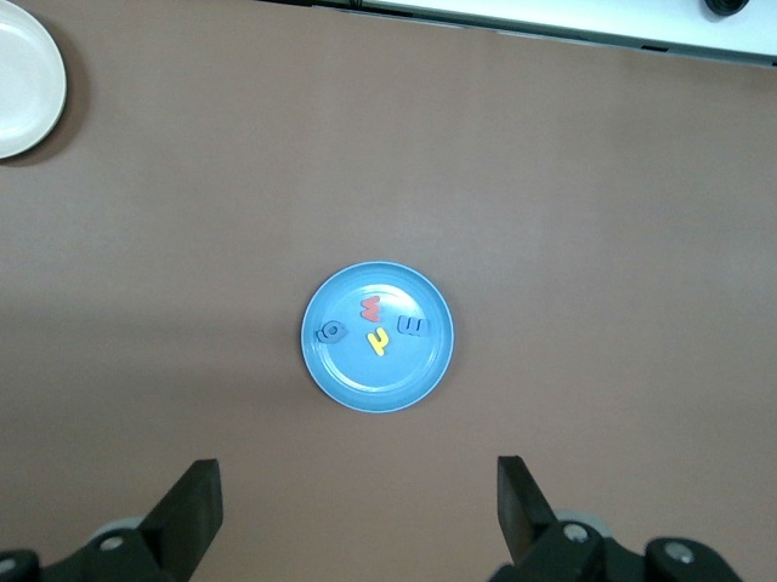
Before the grasp: does the blue plate at x=376, y=321 fit within a 45 cm grip aperture? Answer yes or no.

yes

